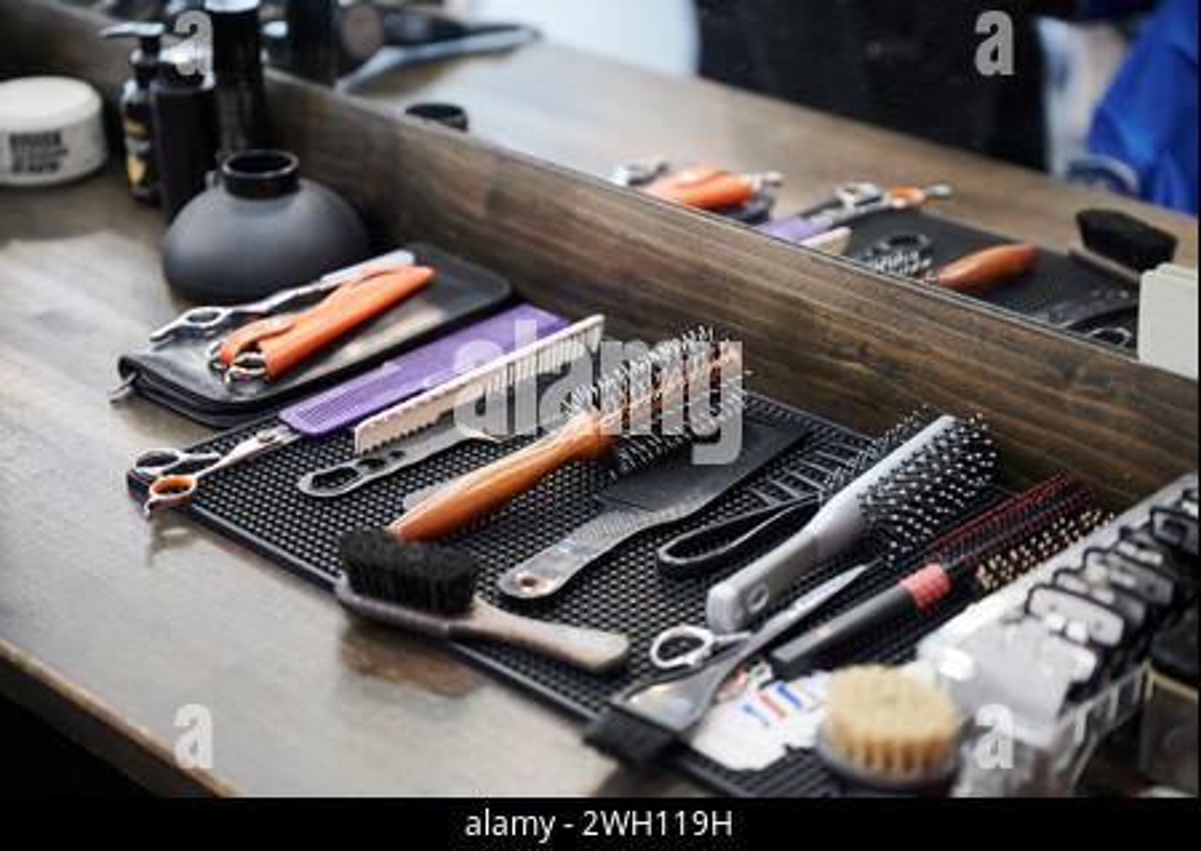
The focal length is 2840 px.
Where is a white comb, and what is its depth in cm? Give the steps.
Pixel: (481, 385)
Edges: (356, 441), (604, 326)
Apparent size = √((604 − 356)² + (441 − 326)²) = 273 px
True size ≈ 14.7 cm
Depth = focal length × true size ÷ apparent size = 2840 × 14.7 ÷ 273 = 152.9 cm
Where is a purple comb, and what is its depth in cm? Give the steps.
Pixel: (423, 372)
Edges: (289, 425), (556, 316)
Apparent size = √((556 − 289)² + (425 − 316)²) = 288 px
True size ≈ 15.8 cm
Depth = focal length × true size ÷ apparent size = 2840 × 15.8 ÷ 288 = 155.8 cm
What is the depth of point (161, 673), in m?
1.31
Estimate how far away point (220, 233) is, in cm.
163.9
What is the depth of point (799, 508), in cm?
140.8
